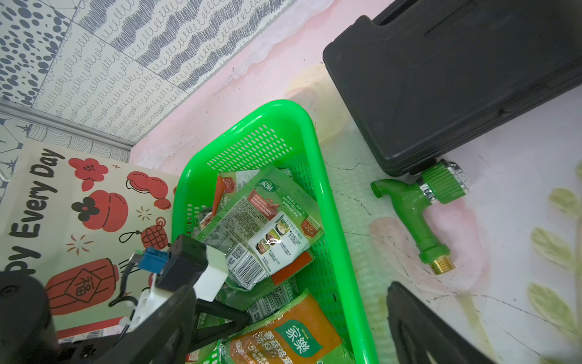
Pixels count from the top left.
Question: Scanning the photo from the right edge inward, does the green packet at (x=296, y=336) show up earlier than the green tap fitting?
a) yes
b) no
Answer: b

Question: Imagine a barrier running down the left edge of the frame. Which would be nearer to it sideways, the green packet at (x=296, y=336) or the green tap fitting?
a) the green tap fitting
b) the green packet
Answer: b

